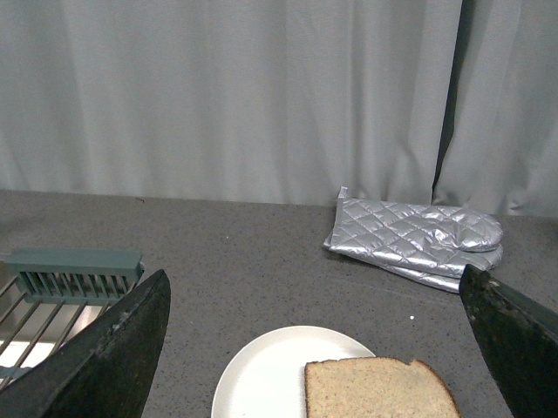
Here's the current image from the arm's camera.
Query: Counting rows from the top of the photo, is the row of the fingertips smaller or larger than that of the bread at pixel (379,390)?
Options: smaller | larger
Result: smaller
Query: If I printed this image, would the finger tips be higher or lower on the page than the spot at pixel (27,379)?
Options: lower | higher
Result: higher
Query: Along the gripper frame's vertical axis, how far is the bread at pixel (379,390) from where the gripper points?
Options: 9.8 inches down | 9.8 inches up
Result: 9.8 inches down
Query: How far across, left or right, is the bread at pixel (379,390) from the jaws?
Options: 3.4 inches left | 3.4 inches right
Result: 3.4 inches right
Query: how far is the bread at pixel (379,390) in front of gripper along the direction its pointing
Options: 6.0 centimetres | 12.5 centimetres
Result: 12.5 centimetres
